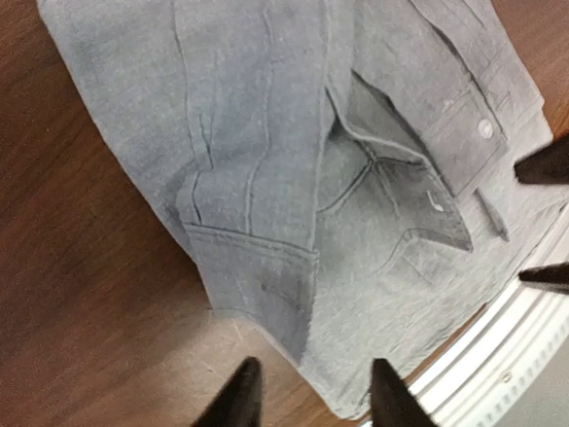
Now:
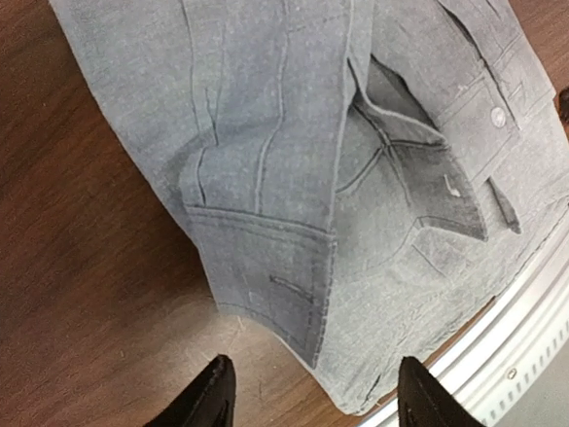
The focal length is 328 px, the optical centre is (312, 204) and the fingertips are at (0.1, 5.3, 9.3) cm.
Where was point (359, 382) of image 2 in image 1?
[353, 388]
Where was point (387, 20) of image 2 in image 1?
[373, 40]
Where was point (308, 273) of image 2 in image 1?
[295, 285]
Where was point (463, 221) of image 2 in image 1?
[448, 233]
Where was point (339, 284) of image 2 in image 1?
[330, 295]
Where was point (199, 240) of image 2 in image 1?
[197, 254]
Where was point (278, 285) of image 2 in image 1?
[269, 293]
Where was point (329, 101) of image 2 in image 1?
[308, 132]
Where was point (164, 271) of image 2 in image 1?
[165, 287]
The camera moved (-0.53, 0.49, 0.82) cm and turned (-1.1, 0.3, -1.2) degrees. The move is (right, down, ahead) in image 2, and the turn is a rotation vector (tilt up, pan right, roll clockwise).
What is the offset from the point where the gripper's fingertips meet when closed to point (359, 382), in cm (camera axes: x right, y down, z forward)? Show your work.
Match in image 1: (353, 388)
Lens distortion: significant, but it mostly cancels in the depth
Without the rotation = (353, 388) rotated by (1.1, -0.3, 1.2) degrees = (347, 380)
Disparity in x = 347 - 359 = -12 px
Pixels from centre = 347 - 312 = 35 px
Depth = (focal length × move right - pixels from centre × move ahead) / disparity = (328 × (-0.53) - 35 × 0.82) / (-12) = (-173.84 - 28.7) / (-12) = -202.54 / (-12) = 16.9 cm
Right of the camera ≈ 2.7 cm
Down from the camera ≈ 10.3 cm
From the fingertips = (right, down, depth) - fingertips = (2.7, 10.3, 16.9) - (0.1, 5.3, 9.3) = (2.6, 5.0, 7.6) cm
If I closed now, would that point be between the fingertips? no
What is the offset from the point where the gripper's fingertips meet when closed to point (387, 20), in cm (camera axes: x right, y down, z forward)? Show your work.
Match in image 1: (373, 40)
Lens distortion: too large to triangulate
Depth by eye ≈ 14.8 cm
Right of the camera ≈ 3.9 cm
Down from the camera ≈ -9.4 cm
From the fingertips = (right, down, depth) - fingertips = (3.9, -9.4, 14.8) - (0.1, 5.3, 9.3) = (3.8, -14.7, 5.5) cm
If I closed now, would that point be between the fingertips? no
